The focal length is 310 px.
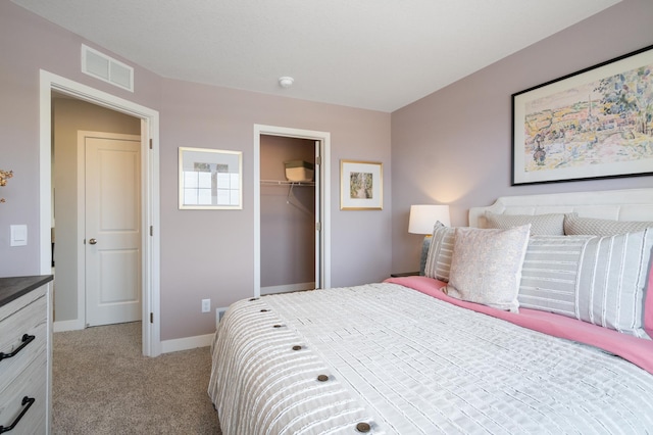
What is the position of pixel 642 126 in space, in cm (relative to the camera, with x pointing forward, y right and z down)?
(174, 177, -51)

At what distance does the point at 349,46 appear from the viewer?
2338mm

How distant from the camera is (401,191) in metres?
3.69

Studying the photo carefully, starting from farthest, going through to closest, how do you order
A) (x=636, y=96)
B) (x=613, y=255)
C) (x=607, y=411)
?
(x=636, y=96) > (x=613, y=255) > (x=607, y=411)

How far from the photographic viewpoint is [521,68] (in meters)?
2.36

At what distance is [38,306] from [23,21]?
1.74 meters

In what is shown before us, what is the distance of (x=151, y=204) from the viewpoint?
2779 mm

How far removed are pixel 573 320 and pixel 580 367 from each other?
46cm

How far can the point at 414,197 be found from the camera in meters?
3.47

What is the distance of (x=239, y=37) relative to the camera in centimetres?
222

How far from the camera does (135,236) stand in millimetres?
3639

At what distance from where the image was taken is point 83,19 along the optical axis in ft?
6.59

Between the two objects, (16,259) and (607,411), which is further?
(16,259)

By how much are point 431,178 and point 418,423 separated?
110 inches

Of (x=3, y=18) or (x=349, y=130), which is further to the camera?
(x=349, y=130)

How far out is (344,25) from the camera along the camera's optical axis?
2.08 metres

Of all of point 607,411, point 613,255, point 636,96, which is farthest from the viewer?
point 636,96

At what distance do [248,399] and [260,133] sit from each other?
272 centimetres

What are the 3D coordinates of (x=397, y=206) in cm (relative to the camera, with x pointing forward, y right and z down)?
(375, 86, -13)

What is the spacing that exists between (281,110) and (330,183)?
947 mm

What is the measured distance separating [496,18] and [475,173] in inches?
46.2

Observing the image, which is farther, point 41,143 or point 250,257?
point 250,257

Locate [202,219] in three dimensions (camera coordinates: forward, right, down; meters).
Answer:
(3.02, -1.21, 0.01)
